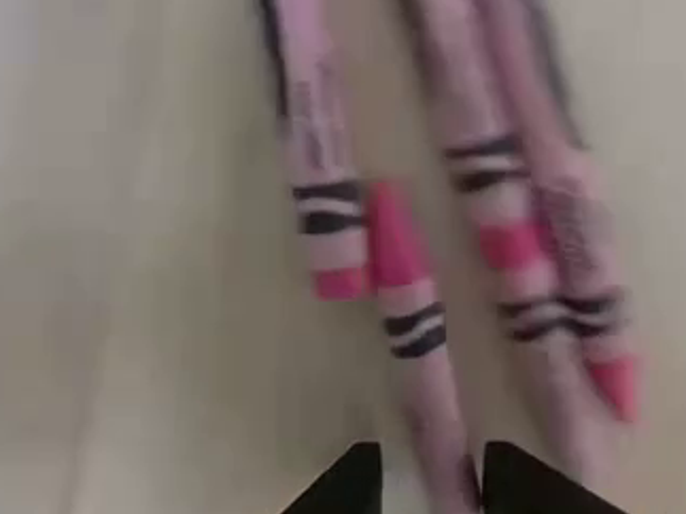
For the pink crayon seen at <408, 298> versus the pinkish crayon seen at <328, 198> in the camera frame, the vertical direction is down.
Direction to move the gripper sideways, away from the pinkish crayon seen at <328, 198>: right.
